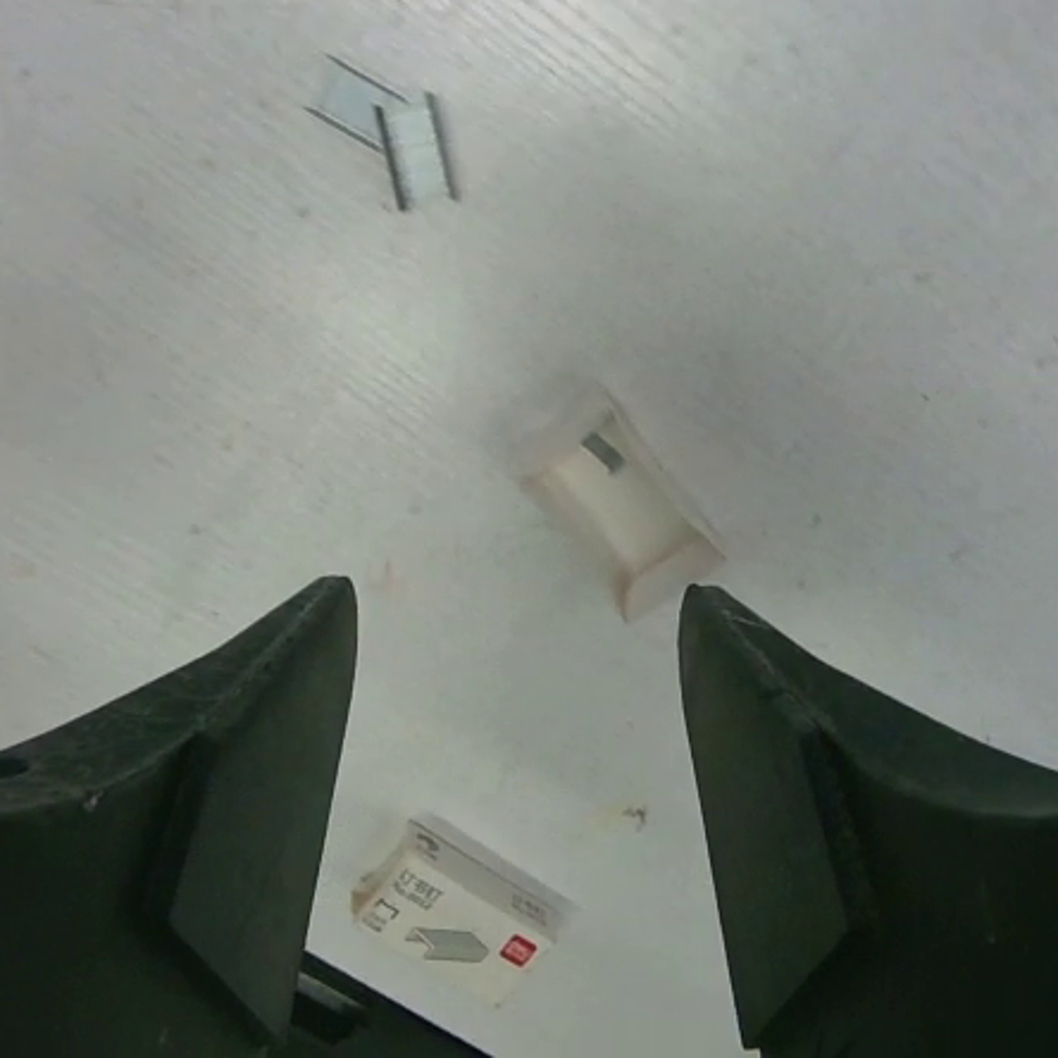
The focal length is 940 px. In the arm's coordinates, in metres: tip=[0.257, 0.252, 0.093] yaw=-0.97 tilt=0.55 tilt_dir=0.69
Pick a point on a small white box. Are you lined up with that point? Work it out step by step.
Small white box: at (446, 901)
Spot straight below the gripper: (540, 442)
Gap right in the picture ≈ -0.025 m
Gap up in the picture ≈ -0.132 m
Picture right, in the arm's axes = (cos(yaw), sin(yaw)) = (cos(-0.97), sin(-0.97)) = (0.565, -0.825)
Picture up, in the arm's axes = (-sin(yaw), cos(yaw)) = (0.825, 0.565)
Move = gap right × picture right + gap up × picture up = -0.025 × (0.565, -0.825) + (-0.132) × (0.825, 0.565) = (-0.123, -0.054) m
New position = tip + move = (0.257, 0.252) + (-0.123, -0.054) = (0.134, 0.198) m
Length of the move = √((-0.123)² + (-0.054)²) = 0.134 m
Lined up (within 0.02 m)? 0.134 ≥ 0.02, so no
